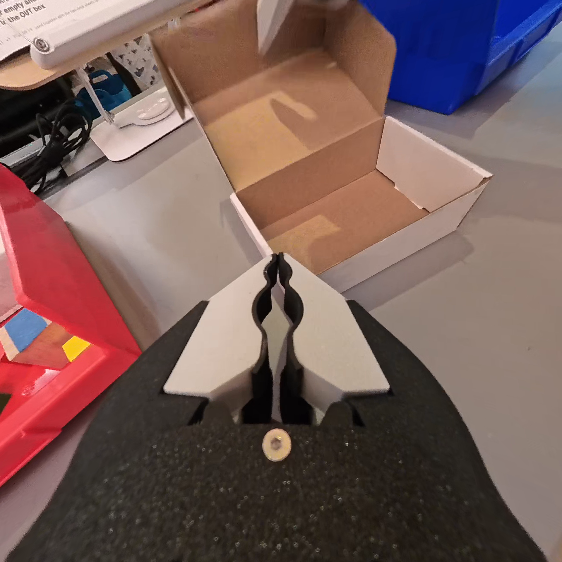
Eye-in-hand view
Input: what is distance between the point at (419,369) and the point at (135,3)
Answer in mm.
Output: 435 mm
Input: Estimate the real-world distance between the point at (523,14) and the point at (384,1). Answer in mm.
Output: 218 mm
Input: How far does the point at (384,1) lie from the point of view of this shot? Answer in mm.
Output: 238 mm
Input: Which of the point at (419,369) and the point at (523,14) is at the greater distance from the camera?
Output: The point at (523,14)
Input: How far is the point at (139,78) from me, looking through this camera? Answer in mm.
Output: 1806 mm
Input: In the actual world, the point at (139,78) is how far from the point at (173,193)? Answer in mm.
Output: 2288 mm
